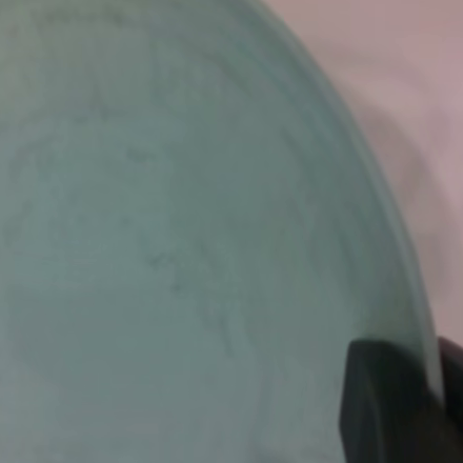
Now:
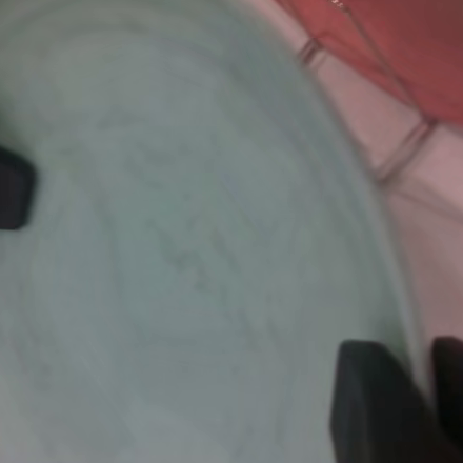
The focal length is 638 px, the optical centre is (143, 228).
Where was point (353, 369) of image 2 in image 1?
on the gripper
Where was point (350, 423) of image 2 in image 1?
on the gripper
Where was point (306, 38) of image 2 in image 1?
out of view
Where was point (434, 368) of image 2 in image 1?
on the gripper
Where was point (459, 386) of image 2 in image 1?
on the gripper
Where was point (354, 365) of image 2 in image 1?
on the gripper
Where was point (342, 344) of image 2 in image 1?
on the gripper
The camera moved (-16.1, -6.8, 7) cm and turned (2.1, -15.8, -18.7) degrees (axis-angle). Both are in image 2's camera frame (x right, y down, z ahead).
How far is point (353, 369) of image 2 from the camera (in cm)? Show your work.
In image 1: it moves with the camera, so can't triangulate
Depth ~ 11.0 cm
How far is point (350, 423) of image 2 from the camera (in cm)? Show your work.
In image 1: it moves with the camera, so can't triangulate
Depth ~ 9.7 cm
